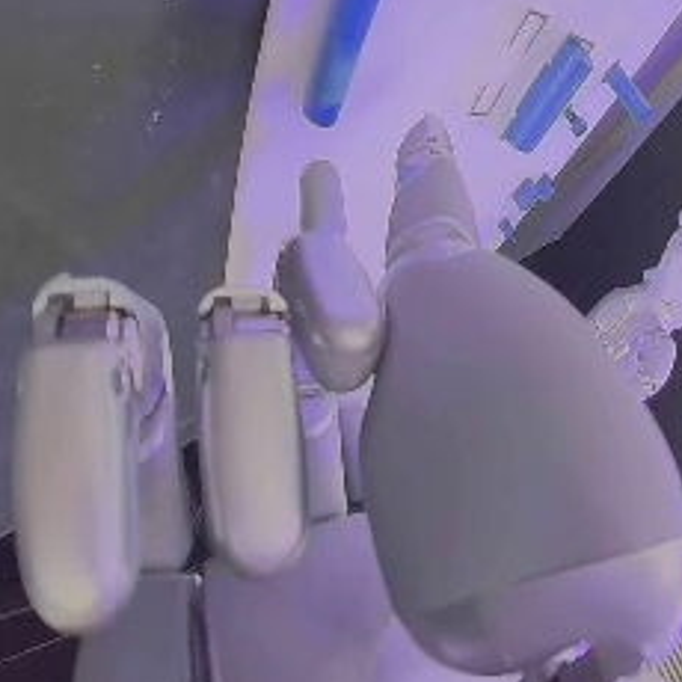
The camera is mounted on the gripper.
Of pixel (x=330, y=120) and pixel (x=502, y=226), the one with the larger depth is pixel (x=502, y=226).
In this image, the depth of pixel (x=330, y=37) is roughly 111 mm.
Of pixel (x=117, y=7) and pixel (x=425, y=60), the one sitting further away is pixel (x=425, y=60).
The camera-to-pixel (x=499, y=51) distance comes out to 159 mm.
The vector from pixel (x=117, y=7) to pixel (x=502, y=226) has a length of 376 mm.
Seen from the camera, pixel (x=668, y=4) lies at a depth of 206 mm.
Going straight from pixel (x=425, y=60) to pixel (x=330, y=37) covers 62 mm.
